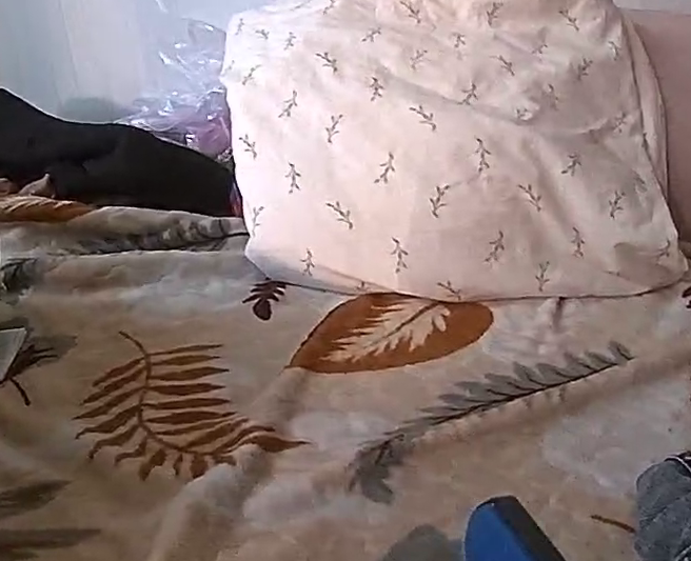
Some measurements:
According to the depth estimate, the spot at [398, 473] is 0.343 meters from the camera.
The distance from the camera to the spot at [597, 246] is 0.477 meters.
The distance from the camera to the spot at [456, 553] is 0.296 meters.
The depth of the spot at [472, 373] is 0.423 meters.
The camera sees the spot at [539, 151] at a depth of 0.470 meters.
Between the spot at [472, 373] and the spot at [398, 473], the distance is 0.106 meters.
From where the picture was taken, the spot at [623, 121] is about 0.520 meters away.
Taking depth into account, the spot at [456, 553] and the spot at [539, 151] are 0.301 meters apart.
